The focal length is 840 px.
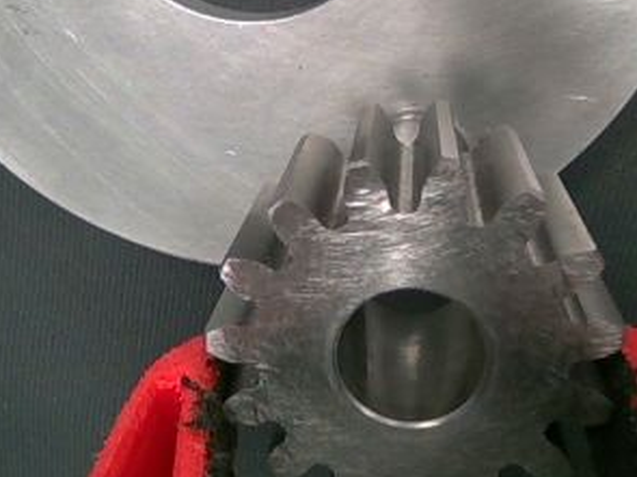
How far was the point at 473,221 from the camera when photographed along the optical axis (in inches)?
3.09

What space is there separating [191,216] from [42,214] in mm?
31

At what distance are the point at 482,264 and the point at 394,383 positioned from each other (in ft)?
0.060

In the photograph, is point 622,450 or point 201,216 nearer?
point 622,450

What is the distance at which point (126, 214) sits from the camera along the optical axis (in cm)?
14.0

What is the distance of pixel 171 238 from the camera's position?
0.461 ft

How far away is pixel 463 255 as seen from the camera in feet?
0.258

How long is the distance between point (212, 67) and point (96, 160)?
0.026 metres

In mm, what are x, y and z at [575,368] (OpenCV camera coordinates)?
(25, 13, 83)

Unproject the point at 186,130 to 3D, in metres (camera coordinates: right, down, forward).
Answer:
(-0.021, -0.017, 0.133)

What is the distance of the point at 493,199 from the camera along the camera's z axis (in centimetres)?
8.0

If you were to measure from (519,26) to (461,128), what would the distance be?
0.058 feet

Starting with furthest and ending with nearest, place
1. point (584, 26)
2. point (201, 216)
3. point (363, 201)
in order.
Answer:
point (201, 216), point (584, 26), point (363, 201)

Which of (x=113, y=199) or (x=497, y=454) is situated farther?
(x=113, y=199)

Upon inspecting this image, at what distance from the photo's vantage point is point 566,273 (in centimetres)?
7.9

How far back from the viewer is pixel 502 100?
0.402ft

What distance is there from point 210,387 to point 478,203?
0.032 m

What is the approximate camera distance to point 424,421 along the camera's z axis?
8.6 cm

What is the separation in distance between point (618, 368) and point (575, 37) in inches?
2.20

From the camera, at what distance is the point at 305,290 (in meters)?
0.081

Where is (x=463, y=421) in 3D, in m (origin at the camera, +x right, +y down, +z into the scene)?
(0.014, 0.018, 0.085)

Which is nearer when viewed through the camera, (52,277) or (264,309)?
(264,309)

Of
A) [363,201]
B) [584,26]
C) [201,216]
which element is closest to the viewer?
[363,201]
